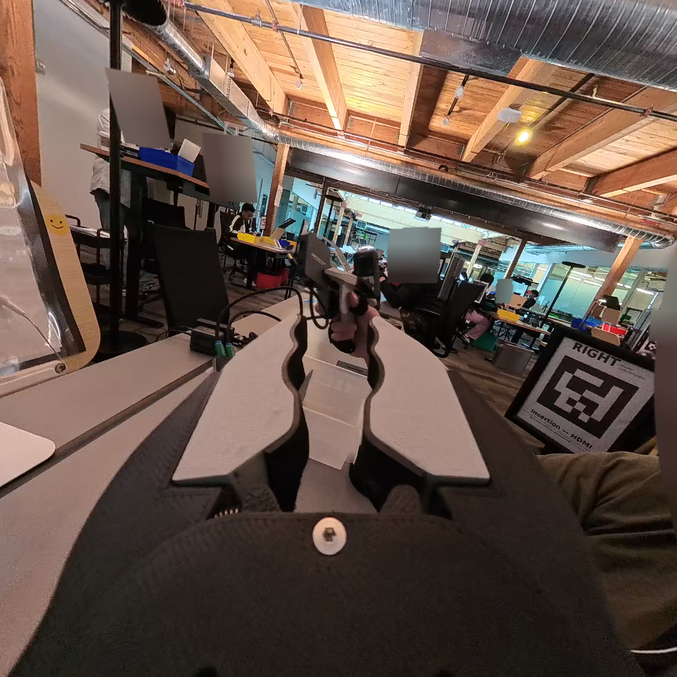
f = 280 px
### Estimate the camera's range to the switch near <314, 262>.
0.375 metres

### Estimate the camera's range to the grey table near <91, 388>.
0.522 metres

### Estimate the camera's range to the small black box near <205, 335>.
0.747 metres

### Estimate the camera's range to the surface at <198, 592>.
0.043 metres

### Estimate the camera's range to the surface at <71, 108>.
3.823 metres

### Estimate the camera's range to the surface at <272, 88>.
4.962 metres

